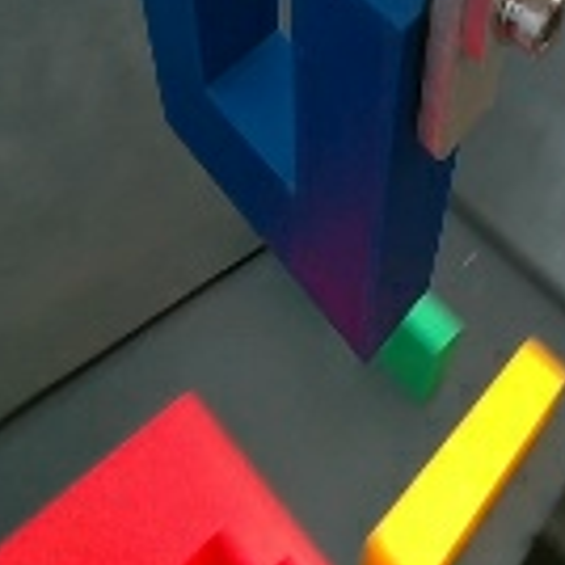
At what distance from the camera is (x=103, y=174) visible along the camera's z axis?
476mm

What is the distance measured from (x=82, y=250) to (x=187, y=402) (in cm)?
12.3

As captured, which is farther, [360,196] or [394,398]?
[394,398]

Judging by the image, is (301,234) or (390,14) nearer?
(390,14)

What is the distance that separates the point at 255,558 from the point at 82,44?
0.285m

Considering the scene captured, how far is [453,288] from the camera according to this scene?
0.591m

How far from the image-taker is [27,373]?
1.451 ft

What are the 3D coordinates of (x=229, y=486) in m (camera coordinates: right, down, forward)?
(-0.028, 0.083, 0.376)

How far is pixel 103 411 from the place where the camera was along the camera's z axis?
45.7cm

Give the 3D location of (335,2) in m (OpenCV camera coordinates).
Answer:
(0.010, -0.041, 0.126)

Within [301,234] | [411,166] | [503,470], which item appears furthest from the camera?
[503,470]

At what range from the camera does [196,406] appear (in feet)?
1.320

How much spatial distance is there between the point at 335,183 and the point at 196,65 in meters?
0.059

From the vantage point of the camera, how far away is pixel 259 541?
0.362 meters

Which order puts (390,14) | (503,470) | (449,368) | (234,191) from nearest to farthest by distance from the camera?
(390,14) < (234,191) < (503,470) < (449,368)

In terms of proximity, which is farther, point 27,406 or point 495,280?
point 495,280

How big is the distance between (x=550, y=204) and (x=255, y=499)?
15.45 inches

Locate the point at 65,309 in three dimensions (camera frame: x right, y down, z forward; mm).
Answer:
(-143, 12, 458)

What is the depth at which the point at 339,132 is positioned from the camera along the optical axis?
147mm

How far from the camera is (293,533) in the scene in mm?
367

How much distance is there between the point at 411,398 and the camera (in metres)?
0.508

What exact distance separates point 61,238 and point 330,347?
0.207 meters

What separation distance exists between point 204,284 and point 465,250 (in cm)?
25.4
